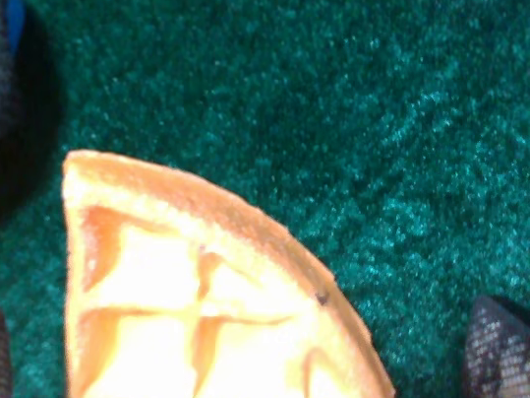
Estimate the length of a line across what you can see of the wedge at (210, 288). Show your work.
True span ≈ 6.0 cm
Edges: (67, 288), (338, 288)
Span in pixels = 338 - 67 = 271 px
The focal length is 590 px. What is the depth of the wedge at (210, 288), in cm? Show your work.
Distance from the camera = focal length × true span / span in pixels = 590 × 6.0 / 271 = 13.1 cm
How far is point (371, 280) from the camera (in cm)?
16.1
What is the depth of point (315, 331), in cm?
12.5
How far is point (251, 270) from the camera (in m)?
0.122
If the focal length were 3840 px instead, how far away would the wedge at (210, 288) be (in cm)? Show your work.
Distance from the camera = focal length × true span / span in pixels = 3840 × 6.0 / 271 = 85.0 cm
